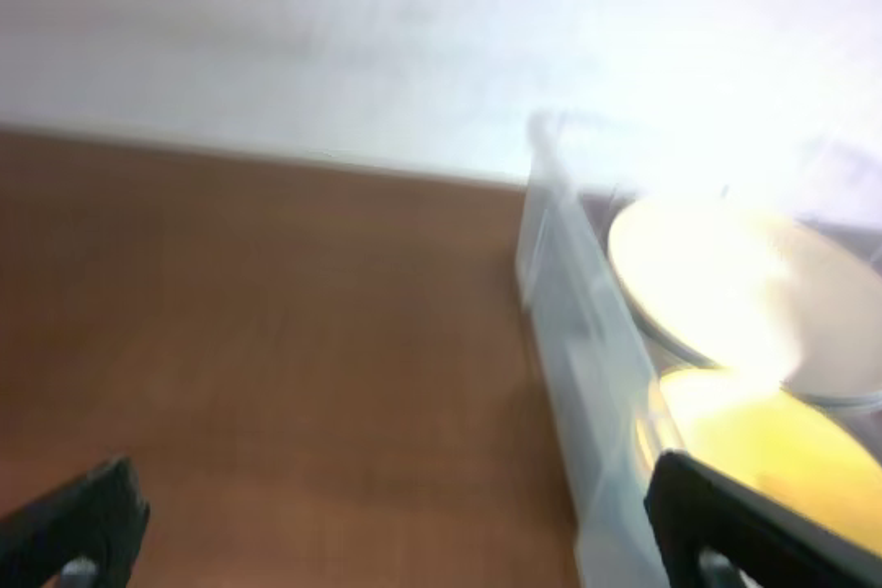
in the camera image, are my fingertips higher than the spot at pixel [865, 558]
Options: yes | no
yes

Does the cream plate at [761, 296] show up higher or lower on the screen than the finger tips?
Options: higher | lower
higher

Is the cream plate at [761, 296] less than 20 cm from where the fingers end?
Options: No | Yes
No

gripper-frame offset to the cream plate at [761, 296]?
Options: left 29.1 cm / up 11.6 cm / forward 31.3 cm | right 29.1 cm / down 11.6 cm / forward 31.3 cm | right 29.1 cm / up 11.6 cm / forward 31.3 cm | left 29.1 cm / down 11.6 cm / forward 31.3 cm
right 29.1 cm / down 11.6 cm / forward 31.3 cm

